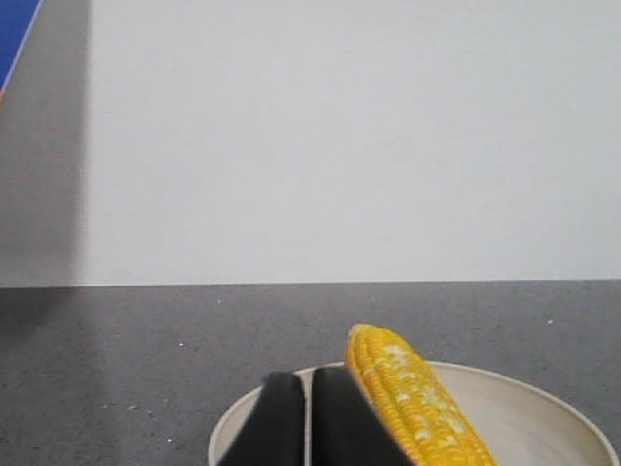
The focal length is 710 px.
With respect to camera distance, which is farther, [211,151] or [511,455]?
[211,151]

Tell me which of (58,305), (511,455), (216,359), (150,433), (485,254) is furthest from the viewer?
(485,254)

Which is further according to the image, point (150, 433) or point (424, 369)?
point (150, 433)

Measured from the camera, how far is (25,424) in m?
0.437

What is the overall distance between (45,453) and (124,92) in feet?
1.261

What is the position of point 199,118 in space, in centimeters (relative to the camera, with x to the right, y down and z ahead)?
(-10.8, -11.0, 68.9)

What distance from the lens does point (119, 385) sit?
0.491m

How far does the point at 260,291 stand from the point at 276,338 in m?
0.128

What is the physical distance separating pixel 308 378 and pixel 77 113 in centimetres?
38.3

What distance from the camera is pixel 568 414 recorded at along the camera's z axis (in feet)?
1.270

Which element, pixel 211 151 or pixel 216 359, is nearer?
pixel 216 359

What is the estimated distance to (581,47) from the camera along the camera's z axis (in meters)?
0.668

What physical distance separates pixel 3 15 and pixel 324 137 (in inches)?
11.64

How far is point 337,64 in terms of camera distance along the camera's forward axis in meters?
0.676

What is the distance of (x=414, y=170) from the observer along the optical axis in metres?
0.695

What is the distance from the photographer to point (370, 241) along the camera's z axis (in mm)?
711

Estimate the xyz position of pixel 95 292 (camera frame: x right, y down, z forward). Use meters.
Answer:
(-0.211, 0.059, 0.698)

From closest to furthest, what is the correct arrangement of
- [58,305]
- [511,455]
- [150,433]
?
[511,455] < [150,433] < [58,305]

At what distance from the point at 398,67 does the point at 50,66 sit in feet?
1.081

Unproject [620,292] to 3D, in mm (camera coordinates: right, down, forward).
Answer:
(280, 54, 655)

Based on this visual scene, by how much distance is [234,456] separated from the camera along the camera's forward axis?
8.3 cm

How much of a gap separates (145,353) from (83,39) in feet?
1.038

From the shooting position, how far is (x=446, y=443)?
0.314 m
